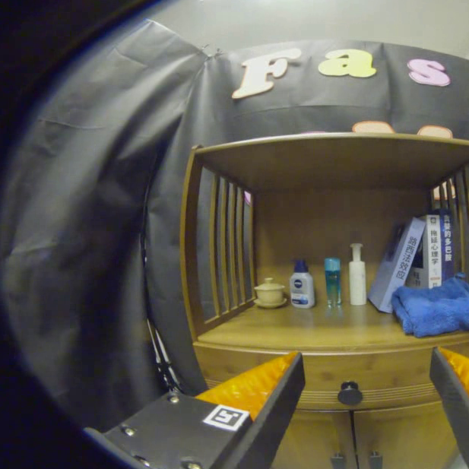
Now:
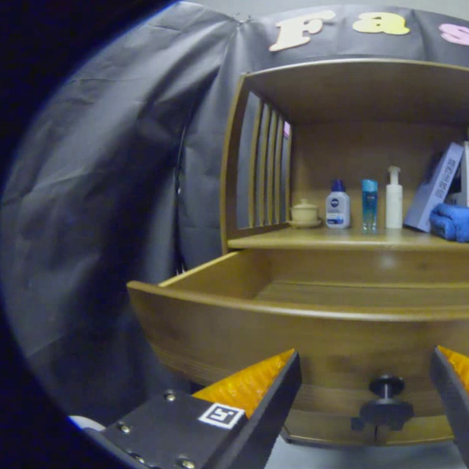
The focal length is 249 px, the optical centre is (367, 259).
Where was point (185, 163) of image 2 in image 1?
[150, 230]
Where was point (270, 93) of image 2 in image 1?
[226, 167]
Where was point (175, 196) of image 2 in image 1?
[143, 265]
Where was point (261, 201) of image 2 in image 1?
[224, 282]
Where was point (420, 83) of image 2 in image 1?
[380, 156]
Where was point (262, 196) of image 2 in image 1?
[225, 282]
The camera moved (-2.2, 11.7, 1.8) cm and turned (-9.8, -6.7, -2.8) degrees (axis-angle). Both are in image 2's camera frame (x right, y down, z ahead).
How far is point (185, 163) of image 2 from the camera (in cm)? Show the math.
Same point in image 1: (150, 230)
Lens distortion: too large to triangulate
Estimated depth ~ 58.3 cm
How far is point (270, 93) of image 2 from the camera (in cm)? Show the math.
Same point in image 1: (226, 167)
Lens distortion: too large to triangulate
Estimated depth ~ 40.2 cm
